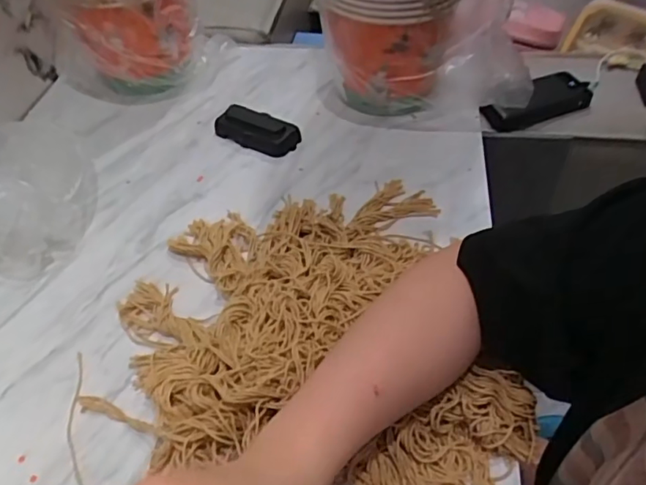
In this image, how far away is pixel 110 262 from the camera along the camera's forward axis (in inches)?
21.28

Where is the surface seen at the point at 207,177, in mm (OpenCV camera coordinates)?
(-135, -76, 628)

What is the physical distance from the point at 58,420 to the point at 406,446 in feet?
0.902

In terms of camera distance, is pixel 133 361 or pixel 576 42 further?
pixel 576 42

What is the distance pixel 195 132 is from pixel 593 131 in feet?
1.827

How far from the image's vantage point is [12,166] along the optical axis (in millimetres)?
566

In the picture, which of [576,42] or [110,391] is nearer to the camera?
[110,391]

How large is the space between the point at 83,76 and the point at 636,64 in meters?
0.838

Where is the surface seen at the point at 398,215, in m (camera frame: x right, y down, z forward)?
(0.079, -0.029, 0.566)

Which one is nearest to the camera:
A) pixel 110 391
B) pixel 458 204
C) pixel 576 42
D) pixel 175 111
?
pixel 110 391

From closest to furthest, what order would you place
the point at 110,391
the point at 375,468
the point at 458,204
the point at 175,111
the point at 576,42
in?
1. the point at 375,468
2. the point at 110,391
3. the point at 458,204
4. the point at 175,111
5. the point at 576,42

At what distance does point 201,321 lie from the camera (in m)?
0.487

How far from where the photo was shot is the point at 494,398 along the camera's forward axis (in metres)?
0.402

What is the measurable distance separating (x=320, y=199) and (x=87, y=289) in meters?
0.255

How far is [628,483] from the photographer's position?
0.950ft

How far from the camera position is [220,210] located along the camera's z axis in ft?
1.931

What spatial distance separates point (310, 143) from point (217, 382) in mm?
337

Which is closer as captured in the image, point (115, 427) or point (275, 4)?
point (115, 427)

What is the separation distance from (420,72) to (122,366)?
1.439 feet

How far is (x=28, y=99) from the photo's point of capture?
73.1 centimetres

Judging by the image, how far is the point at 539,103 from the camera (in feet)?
2.544

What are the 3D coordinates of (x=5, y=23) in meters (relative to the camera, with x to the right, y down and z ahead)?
(-0.405, -0.279, 0.687)

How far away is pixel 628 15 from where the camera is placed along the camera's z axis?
1135mm
